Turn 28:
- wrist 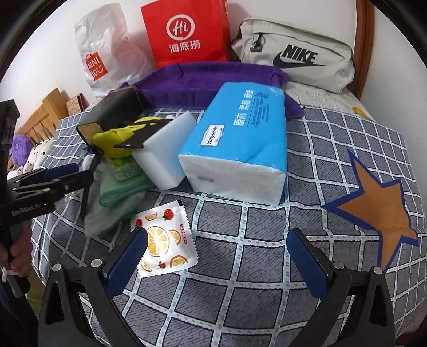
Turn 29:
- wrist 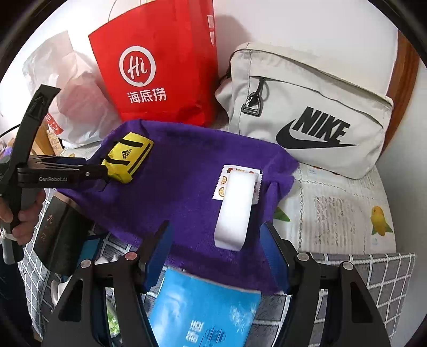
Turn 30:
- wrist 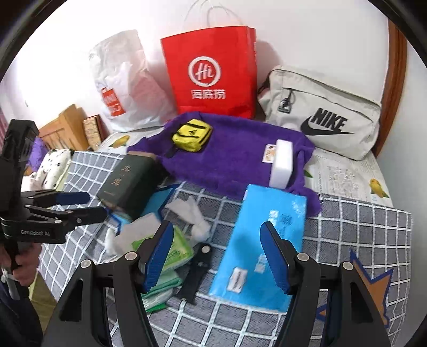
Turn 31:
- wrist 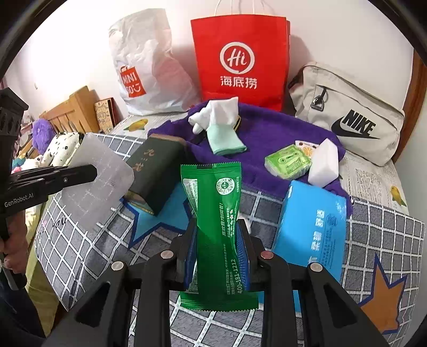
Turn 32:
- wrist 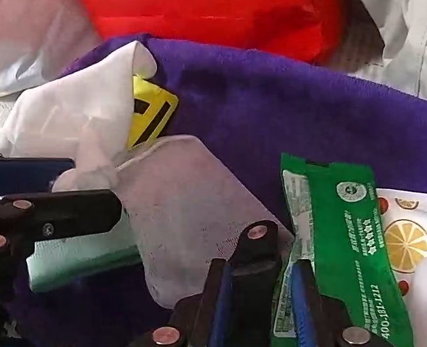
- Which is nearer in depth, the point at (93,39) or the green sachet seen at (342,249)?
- the green sachet seen at (342,249)
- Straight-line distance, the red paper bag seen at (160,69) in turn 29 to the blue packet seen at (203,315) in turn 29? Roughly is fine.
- approximately 13 inches
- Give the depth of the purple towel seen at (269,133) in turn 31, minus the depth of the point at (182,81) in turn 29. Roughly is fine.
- 5 inches
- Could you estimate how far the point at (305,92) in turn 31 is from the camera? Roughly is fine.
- approximately 13 inches
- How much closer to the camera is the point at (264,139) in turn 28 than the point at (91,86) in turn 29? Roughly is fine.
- 5 inches
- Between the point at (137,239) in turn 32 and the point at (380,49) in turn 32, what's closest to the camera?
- the point at (137,239) in turn 32
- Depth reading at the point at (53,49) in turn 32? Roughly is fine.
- approximately 12 inches
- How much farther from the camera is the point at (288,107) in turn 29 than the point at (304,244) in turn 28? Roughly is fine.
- 5 inches
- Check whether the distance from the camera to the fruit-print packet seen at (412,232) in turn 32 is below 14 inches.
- yep
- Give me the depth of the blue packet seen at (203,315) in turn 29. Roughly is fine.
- approximately 4 inches
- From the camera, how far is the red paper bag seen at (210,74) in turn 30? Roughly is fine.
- approximately 14 inches
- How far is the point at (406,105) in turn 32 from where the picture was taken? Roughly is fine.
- approximately 7 inches
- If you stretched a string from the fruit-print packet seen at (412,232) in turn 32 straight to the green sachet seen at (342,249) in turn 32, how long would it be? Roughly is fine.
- approximately 2 inches
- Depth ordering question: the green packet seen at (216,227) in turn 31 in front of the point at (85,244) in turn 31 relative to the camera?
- yep
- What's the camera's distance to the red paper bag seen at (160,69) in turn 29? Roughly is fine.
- approximately 9 inches
